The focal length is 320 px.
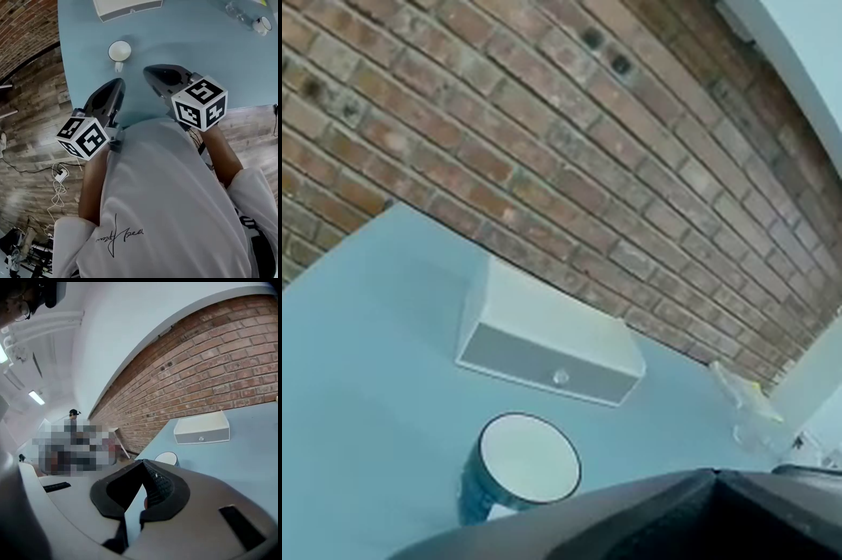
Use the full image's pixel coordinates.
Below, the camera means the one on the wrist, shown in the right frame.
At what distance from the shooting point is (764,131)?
0.60 m

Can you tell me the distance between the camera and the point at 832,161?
569mm

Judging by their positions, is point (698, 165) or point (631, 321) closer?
point (698, 165)

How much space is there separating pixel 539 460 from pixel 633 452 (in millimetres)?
237

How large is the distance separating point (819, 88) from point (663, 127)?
1.040 feet

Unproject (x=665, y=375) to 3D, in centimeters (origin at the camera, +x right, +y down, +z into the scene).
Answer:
(21.5, 20.9, 66.3)

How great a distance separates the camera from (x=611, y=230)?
27.19 inches

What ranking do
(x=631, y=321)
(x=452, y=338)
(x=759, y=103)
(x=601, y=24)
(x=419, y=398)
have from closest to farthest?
(x=419, y=398), (x=452, y=338), (x=601, y=24), (x=759, y=103), (x=631, y=321)

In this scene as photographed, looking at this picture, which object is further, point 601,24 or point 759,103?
point 759,103

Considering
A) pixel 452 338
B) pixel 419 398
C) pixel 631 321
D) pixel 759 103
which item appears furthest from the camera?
pixel 631 321

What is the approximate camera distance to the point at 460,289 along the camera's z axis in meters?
0.53

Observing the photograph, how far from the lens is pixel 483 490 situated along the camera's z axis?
18.9 centimetres

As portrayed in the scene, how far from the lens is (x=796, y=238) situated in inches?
27.98

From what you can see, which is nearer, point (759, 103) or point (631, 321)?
point (759, 103)

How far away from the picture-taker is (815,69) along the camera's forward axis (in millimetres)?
420

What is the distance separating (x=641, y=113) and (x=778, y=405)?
1022 mm

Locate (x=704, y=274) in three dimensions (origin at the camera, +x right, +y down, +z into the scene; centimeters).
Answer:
(34.2, -1.9, 74.6)

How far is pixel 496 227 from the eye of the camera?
678 millimetres

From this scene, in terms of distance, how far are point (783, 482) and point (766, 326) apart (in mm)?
934

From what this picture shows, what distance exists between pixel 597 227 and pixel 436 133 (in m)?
0.35

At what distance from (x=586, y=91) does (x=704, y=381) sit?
711 millimetres

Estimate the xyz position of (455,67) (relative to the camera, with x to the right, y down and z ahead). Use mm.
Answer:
(-207, -361, 556)

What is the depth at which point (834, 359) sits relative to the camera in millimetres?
784
